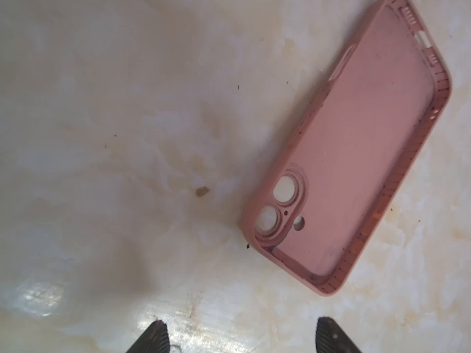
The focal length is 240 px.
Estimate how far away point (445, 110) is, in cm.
16.6
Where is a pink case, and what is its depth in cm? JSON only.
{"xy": [349, 154], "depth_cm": 14.0}
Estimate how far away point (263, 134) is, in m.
0.121
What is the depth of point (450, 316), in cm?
20.1
